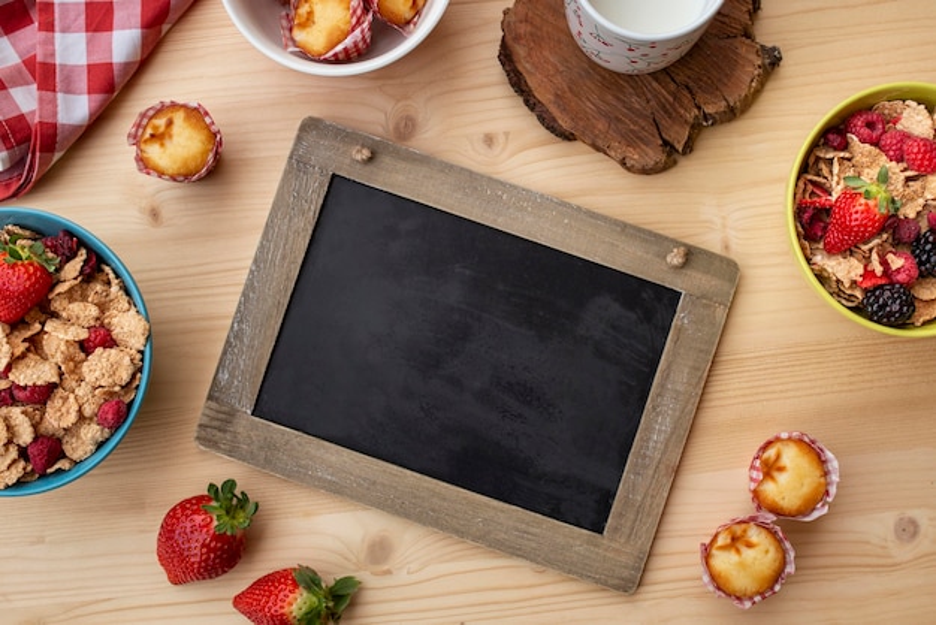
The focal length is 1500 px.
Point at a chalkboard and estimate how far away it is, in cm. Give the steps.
Pixel: (470, 356)
Edges: (250, 275), (685, 432)
Apparent size = sqrt((685 - 250)^2 + (432 - 275)^2) = 462 px
True size: about 23.7 cm
Depth = focal length * true size / apparent size = 1500 * 23.7 / 462 = 76.9 cm
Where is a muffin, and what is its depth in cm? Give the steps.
Pixel: (175, 141)
Edges: (129, 133), (220, 150)
Apparent size = sqrt((220 - 129)^2 + (150 - 133)^2) = 93 px
True size: about 4.7 cm
Depth = focal length * true size / apparent size = 1500 * 4.7 / 93 = 75.8 cm
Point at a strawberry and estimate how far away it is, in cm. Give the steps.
Pixel: (205, 534)
Edges: (166, 576), (244, 492)
Apparent size = sqrt((244 - 166)^2 + (576 - 492)^2) = 115 px
True size: about 5.8 cm
Depth = focal length * true size / apparent size = 1500 * 5.8 / 115 = 75.7 cm
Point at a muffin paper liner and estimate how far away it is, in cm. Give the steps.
Pixel: (781, 579)
Edges: (718, 595), (781, 530)
Apparent size = sqrt((781 - 718)^2 + (595 - 530)^2) = 91 px
True size: about 4.6 cm
Depth = focal length * true size / apparent size = 1500 * 4.6 / 91 = 75.8 cm
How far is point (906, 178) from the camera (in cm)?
73.9
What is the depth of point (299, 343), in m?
0.77
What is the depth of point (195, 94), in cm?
78.2
